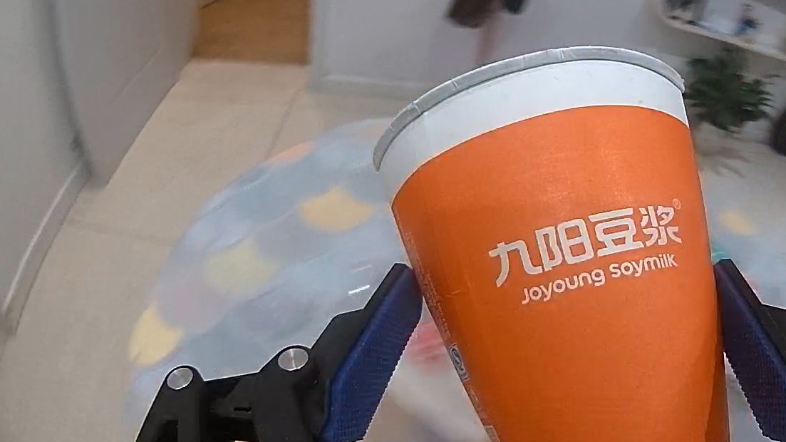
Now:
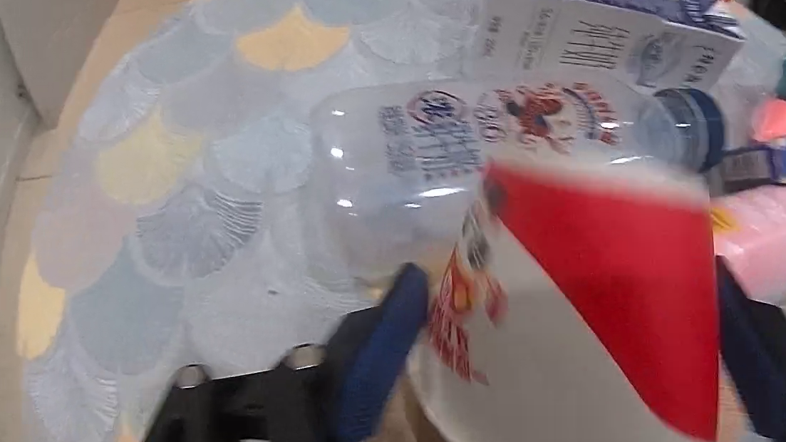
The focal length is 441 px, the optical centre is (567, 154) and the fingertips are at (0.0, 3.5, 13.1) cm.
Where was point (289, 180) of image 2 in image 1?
[332, 297]
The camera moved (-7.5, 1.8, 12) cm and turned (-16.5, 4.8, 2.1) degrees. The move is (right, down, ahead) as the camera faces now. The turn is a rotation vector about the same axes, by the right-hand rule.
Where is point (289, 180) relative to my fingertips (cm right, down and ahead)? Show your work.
In image 1: (332, 297)
Lens distortion: too large to triangulate
Estimated depth ≈ 14.0 cm
Right of the camera ≈ -10.3 cm
Down from the camera ≈ 0.9 cm
From the fingertips = (right, down, depth) - fingertips = (-10.3, 0.9, 14.0) - (0.0, 3.5, 13.1) = (-10.3, -2.6, 0.9) cm
Would the fingertips close on that exact spot? no
